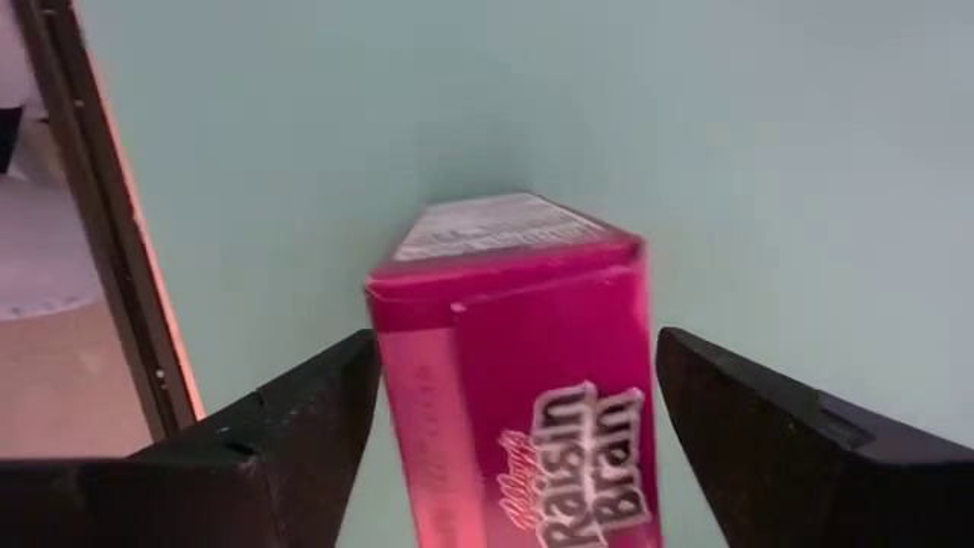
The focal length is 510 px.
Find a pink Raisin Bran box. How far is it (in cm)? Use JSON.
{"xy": [518, 366], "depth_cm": 8.2}
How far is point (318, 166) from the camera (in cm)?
18.9
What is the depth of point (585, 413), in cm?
8.4
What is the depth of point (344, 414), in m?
0.086
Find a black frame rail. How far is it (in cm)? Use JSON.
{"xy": [105, 242], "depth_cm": 19.5}
